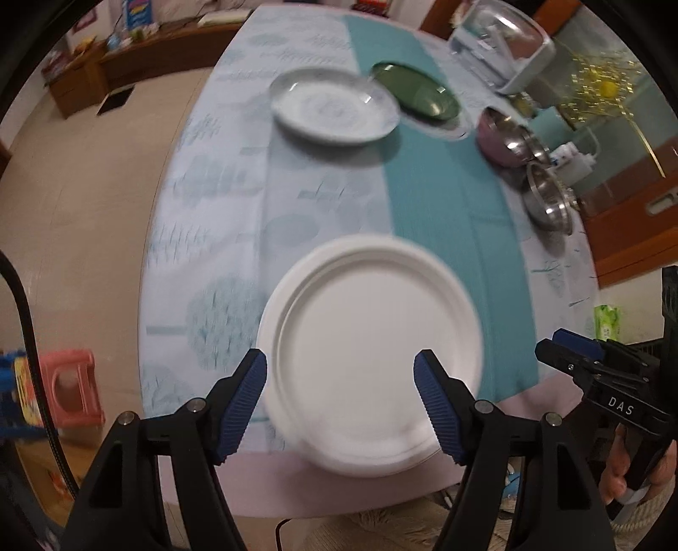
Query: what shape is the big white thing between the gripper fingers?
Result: round and flat
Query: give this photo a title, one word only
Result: tabletop
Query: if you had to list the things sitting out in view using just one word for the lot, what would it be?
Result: dishes
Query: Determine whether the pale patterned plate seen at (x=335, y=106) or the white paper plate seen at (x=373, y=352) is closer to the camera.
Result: white paper plate
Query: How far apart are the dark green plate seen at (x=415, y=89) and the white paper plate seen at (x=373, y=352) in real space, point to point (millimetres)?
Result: 424
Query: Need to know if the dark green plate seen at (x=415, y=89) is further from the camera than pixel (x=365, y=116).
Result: yes
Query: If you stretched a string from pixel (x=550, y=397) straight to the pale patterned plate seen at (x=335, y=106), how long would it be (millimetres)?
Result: 529
